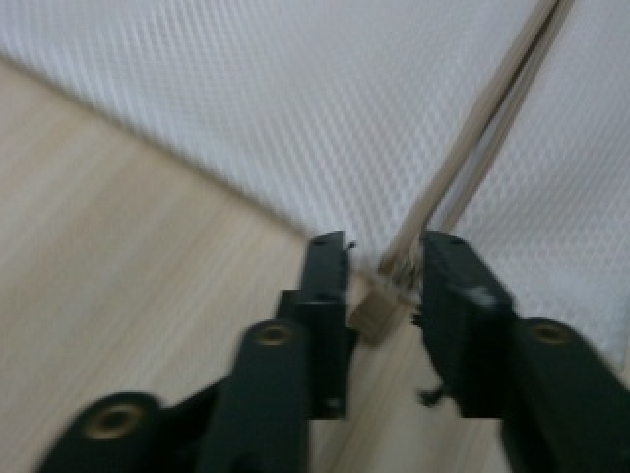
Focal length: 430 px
The distance from the camera to pixel (347, 48) comes out to 18cm.
In terms of distance to the camera, between pixel (375, 263) and pixel (432, 60) the larger belongs to pixel (432, 60).
Out of pixel (205, 296) and pixel (62, 144), the one further from the camera is pixel (62, 144).
Looking through the camera, pixel (457, 93) is about 17cm away.
Going straight from pixel (375, 263) to pixel (205, 296) covers 5cm.
